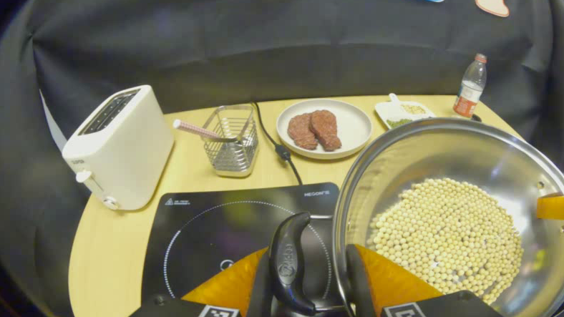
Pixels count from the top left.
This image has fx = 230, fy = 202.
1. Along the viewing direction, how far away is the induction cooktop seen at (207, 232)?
I'd estimate 29.6 cm.
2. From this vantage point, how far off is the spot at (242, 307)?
Estimated at 8.1 cm.
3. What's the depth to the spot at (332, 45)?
52.6 cm, roughly.
